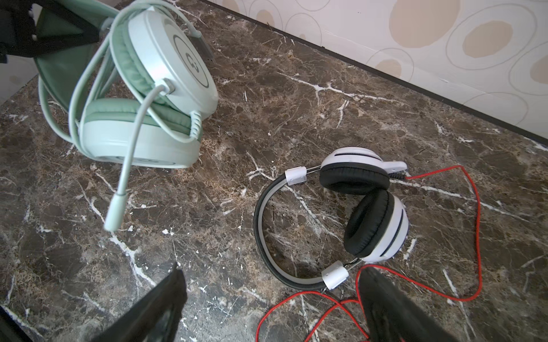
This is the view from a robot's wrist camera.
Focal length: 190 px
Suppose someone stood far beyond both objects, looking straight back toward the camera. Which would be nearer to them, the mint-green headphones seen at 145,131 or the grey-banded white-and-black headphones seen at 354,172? The grey-banded white-and-black headphones.
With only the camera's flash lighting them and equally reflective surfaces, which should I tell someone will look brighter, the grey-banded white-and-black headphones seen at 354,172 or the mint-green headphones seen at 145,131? The mint-green headphones.
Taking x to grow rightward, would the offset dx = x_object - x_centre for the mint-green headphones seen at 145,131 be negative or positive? Negative.
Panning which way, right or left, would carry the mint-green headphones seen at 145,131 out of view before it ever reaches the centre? Right.
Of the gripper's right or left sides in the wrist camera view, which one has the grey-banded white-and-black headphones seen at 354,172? Right.
